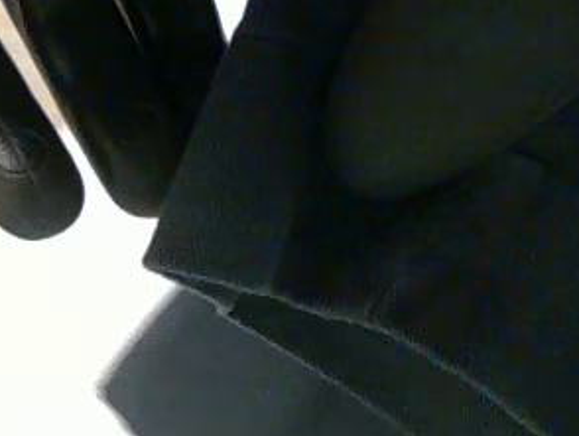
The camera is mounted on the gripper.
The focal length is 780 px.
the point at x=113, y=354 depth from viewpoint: 386mm
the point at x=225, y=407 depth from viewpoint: 303mm
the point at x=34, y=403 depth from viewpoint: 410mm
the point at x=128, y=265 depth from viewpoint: 438mm
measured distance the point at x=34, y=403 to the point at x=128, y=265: 91mm
